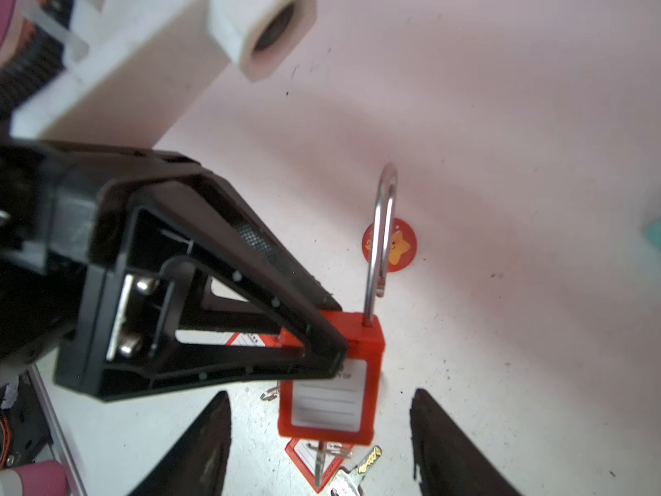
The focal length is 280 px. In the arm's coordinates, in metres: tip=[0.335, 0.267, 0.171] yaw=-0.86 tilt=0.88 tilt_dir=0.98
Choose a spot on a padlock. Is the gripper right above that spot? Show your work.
Padlock: pixel (328, 410)
Where the gripper would land: (323, 400)
Offset right in the picture ≈ 0.001 m
Offset up in the picture ≈ -0.003 m
Picture right, in the arm's axes = (cos(yaw), sin(yaw)) = (cos(-0.86), sin(-0.86)) = (0.652, -0.758)
Picture up, in the arm's axes = (-sin(yaw), cos(yaw)) = (0.758, 0.652)
Move = offset right × picture right + offset up × picture up = 0.001 × (0.652, -0.758) + (-0.003) × (0.758, 0.652) = (-0.002, -0.003) m
Target = tip + move = (0.335, 0.267) + (-0.002, -0.003) = (0.333, 0.264) m
Distance to move = √((-0.002)² + (-0.003)²) = 0.004 m
Lined up (within 0.02 m)? 0.004 < 0.02, so yes
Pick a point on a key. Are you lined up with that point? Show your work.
Key: pixel (350, 481)
Where the gripper would land: (323, 400)
Offset right in the picture ≈ -0.020 m (measured parallel to the ground, though from here the point appears right of the landing spot)
Offset up in the picture ≈ -0.070 m
Picture right, in the arm's axes = (cos(yaw), sin(yaw)) = (cos(-0.86), sin(-0.86)) = (0.652, -0.758)
Picture up, in the arm's axes = (-sin(yaw), cos(yaw)) = (0.758, 0.652)
Move = offset right × picture right + offset up × picture up = -0.020 × (0.652, -0.758) + (-0.070) × (0.758, 0.652) = (-0.066, -0.030) m
Target = tip + move = (0.335, 0.267) + (-0.066, -0.030) = (0.269, 0.237) m
Distance to move = √((-0.066)² + (-0.030)²) = 0.072 m
Lined up (within 0.02 m)? 0.072 ≥ 0.02, so no
